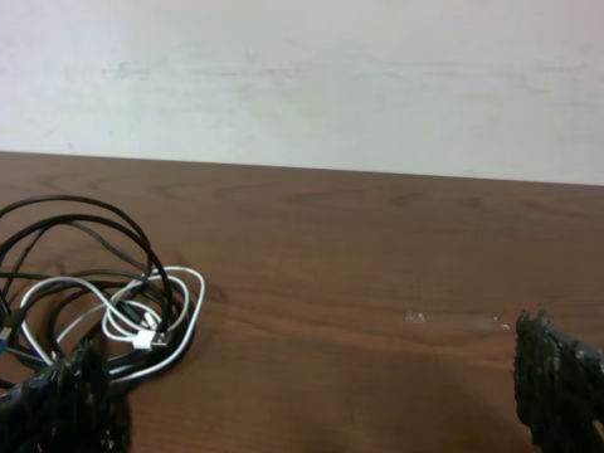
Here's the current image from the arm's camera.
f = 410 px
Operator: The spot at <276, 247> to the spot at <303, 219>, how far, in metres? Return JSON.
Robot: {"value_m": 0.067}
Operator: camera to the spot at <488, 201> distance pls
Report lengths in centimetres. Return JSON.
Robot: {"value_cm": 52.7}
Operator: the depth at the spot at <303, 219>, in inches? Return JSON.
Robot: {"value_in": 19.6}
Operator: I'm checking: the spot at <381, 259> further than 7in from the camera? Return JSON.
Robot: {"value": true}
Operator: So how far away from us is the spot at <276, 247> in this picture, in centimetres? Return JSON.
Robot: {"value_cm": 44.7}
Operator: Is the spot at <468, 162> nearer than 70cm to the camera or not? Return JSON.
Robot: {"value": true}
